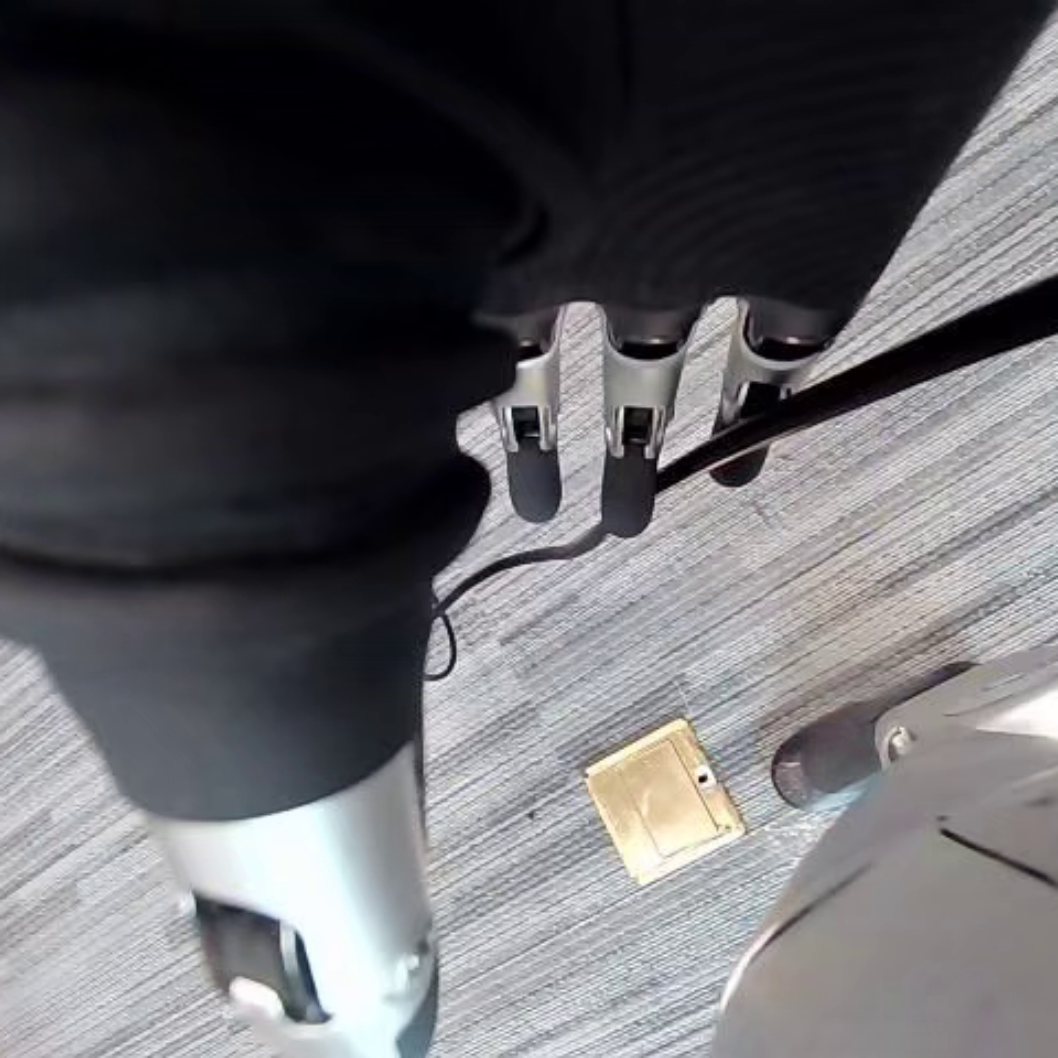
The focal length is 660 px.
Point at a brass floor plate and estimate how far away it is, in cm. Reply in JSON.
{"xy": [666, 801], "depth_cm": 58.3}
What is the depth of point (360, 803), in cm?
6.6
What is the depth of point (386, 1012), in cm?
7.4
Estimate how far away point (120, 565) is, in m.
0.048
